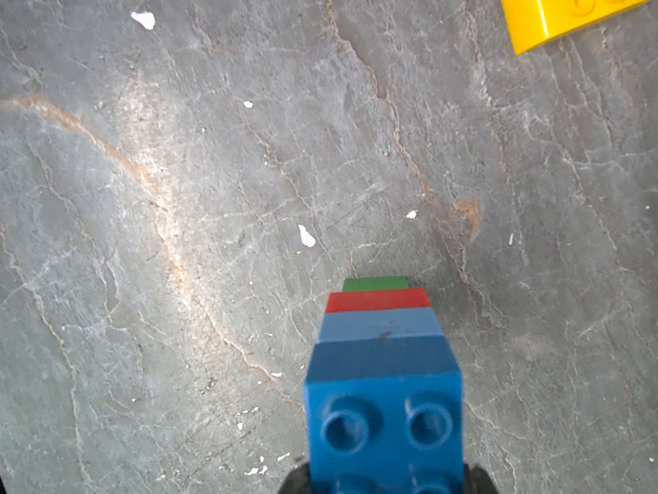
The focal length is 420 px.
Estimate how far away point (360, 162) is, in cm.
20.8
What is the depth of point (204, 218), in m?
0.209
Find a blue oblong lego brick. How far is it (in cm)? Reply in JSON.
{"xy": [388, 323], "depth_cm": 11.1}
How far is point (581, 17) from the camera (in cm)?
18.3
